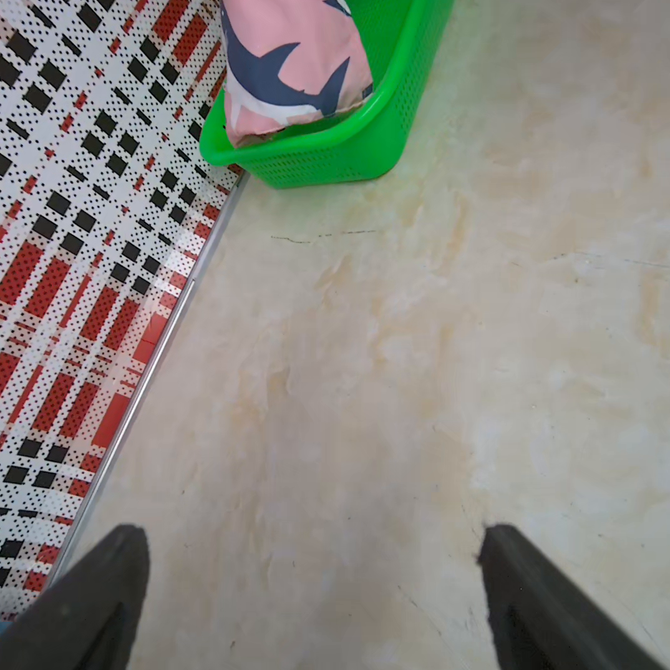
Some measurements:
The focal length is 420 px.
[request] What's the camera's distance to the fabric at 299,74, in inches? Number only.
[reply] 14.9
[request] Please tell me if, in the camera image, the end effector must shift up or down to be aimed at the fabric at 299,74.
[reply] up
